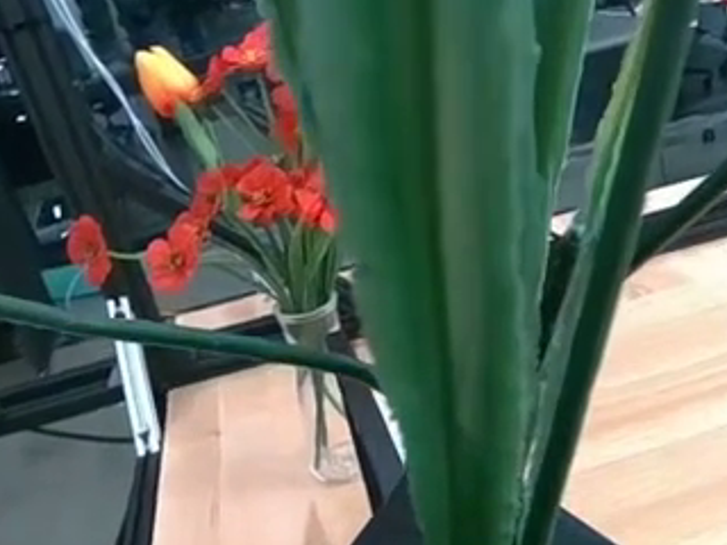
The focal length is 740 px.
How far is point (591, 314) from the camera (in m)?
0.073
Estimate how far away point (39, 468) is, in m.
2.158
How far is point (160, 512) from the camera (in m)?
0.573
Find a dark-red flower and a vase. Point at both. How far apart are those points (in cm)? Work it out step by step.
Dark-red flower: at (87, 250), depth ≈ 39.8 cm
Vase: at (310, 325), depth ≈ 49.9 cm
Difference in the image plane ≈ 11.4 cm
Depth difference = 49.9 − 39.8 = 10.1 cm
Straight-line distance = √(difference in the image plane² + depth difference²) = √(11.4² + 10.1²) = 15.2 cm
